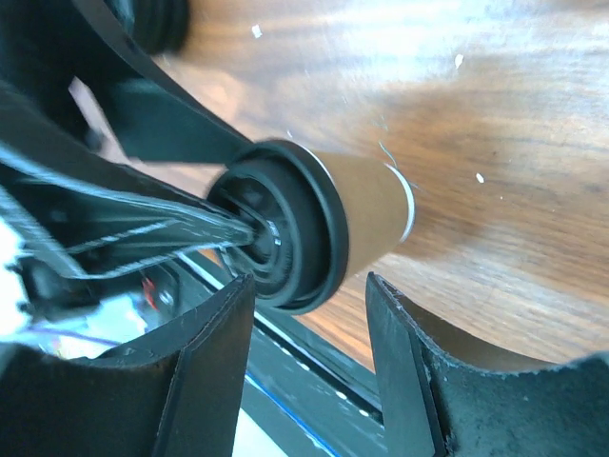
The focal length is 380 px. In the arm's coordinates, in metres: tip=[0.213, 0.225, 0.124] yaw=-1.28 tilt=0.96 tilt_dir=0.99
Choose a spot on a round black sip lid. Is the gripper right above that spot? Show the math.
Round black sip lid: pixel (278, 188)
Spot straight below the gripper: (340, 268)
Gap right in the picture ≈ -0.023 m
Gap up in the picture ≈ 0.035 m
Picture right, in the arm's axes = (cos(yaw), sin(yaw)) = (cos(-1.28), sin(-1.28)) = (0.287, -0.958)
Picture up, in the arm's axes = (-sin(yaw), cos(yaw)) = (0.958, 0.287)
Move = gap right * picture right + gap up * picture up = -0.023 * (0.287, -0.958) + 0.035 * (0.958, 0.287) = (0.027, 0.032) m
Goal = tip + move = (0.213, 0.225) + (0.027, 0.032) = (0.240, 0.257) m
Length of the move = sqrt(0.027^2 + 0.032^2) = 0.042 m
Lined up (within 0.02 m)? 0.042 >= 0.02, so no
